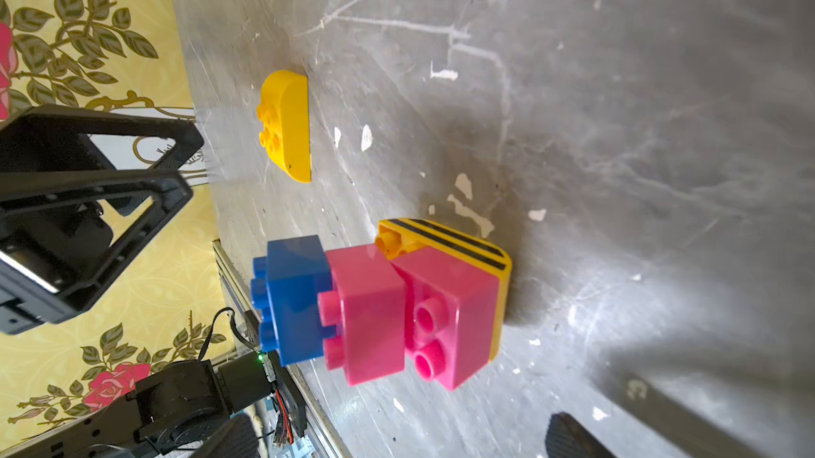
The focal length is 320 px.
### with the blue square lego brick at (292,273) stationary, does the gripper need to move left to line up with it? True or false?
True.

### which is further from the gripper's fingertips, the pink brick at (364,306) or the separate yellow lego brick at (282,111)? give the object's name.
The separate yellow lego brick.

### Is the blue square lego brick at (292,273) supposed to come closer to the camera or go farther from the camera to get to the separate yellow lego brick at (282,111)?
Farther.

